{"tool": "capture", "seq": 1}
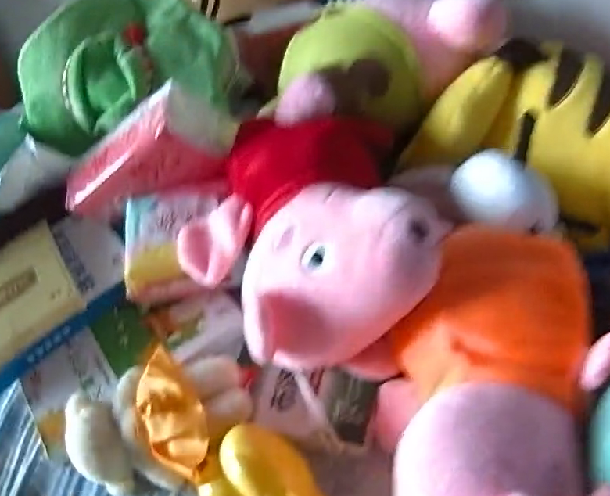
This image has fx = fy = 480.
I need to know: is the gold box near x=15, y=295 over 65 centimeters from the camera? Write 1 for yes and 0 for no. 0
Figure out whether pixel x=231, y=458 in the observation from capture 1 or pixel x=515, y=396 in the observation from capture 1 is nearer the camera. pixel x=515, y=396 in the observation from capture 1
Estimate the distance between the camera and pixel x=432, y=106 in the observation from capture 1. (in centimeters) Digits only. 31.8
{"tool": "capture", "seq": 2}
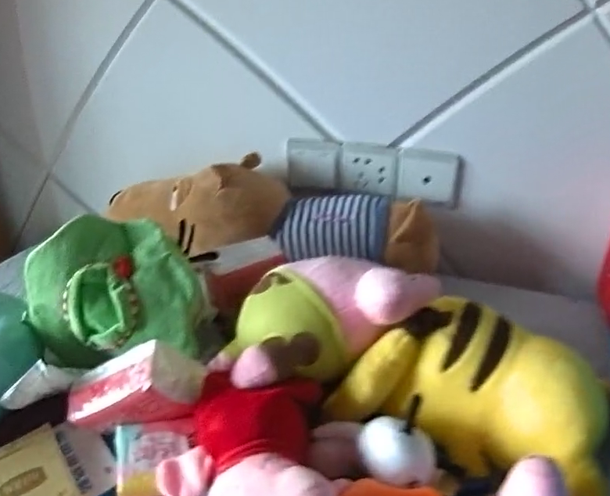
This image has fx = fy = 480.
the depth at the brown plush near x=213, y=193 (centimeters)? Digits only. 62.7
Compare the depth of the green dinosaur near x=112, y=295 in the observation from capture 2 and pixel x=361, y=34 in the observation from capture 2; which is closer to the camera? green dinosaur near x=112, y=295 in the observation from capture 2
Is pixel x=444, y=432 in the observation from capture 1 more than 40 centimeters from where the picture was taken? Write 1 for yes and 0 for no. 0
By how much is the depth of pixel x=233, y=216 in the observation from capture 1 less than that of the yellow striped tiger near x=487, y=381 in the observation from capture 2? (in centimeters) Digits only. 10.1
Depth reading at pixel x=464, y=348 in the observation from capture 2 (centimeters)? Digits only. 39.3
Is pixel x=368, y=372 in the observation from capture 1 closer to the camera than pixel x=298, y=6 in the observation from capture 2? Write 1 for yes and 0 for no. 1
